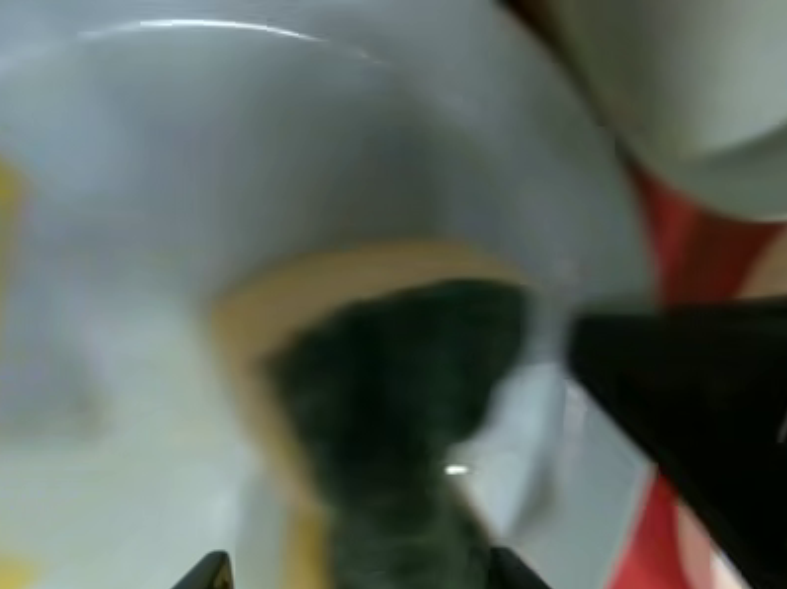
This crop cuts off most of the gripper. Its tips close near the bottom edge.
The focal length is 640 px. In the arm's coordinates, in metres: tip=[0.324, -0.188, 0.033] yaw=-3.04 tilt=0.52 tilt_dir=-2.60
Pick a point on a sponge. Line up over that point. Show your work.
Sponge: pixel (382, 475)
Spot straight below the gripper: (310, 529)
Error right in the image ≈ 0.009 m
Error up in the image ≈ 0.011 m
Image right, in the arm's axes = (cos(yaw), sin(yaw)) = (cos(-3.04), sin(-3.04)) = (-0.995, -0.101)
Image up, in the arm's axes = (-sin(yaw), cos(yaw)) = (0.101, -0.995)
Move = error right × image right + error up × image up = 0.009 × (-0.995, -0.101) + 0.011 × (0.101, -0.995) = (-0.008, -0.012) m
Target = tip + move = (0.324, -0.188) + (-0.008, -0.012) = (0.316, -0.200) m
Length of the move = √((-0.008)² + (-0.012)²) = 0.014 m
Lined up before moving (within 0.02 m)? 0.014 < 0.02, so yes
